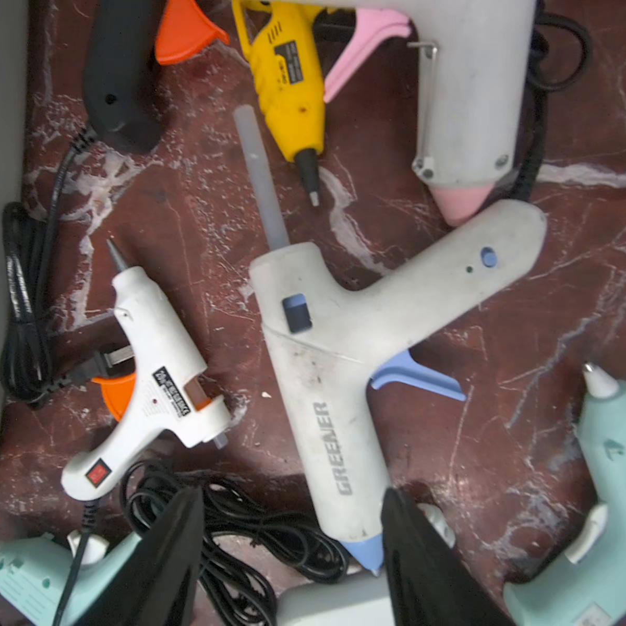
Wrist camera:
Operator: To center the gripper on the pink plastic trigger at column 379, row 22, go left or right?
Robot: Right
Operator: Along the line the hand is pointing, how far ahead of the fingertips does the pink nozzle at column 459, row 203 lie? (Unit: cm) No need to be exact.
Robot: 12 cm
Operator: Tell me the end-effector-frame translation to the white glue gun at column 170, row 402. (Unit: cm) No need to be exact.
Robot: Left: 7 cm, down: 5 cm, forward: 10 cm
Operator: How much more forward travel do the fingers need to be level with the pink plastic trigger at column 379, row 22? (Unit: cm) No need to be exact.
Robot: 13 cm
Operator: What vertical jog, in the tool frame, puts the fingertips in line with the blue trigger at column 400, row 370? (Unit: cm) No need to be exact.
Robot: Down: 2 cm
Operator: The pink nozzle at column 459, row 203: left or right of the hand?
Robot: Right
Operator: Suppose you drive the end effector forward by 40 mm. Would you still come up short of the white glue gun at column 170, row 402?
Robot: Yep
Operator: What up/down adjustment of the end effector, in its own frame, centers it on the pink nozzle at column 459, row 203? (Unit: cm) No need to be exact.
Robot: Up: 5 cm
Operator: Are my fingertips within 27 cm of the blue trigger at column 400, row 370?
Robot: Yep
